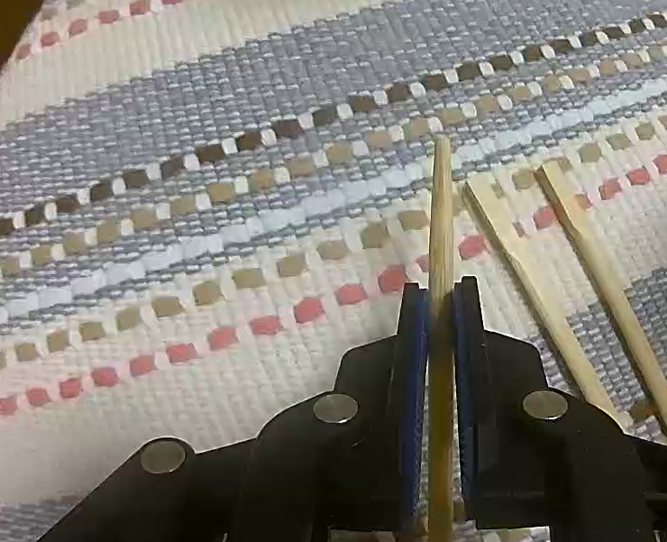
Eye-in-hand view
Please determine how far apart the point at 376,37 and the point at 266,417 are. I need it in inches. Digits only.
5.0

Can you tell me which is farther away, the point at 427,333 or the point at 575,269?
point at 575,269

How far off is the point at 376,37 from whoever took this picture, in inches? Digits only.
7.0

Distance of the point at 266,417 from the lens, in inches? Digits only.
5.9

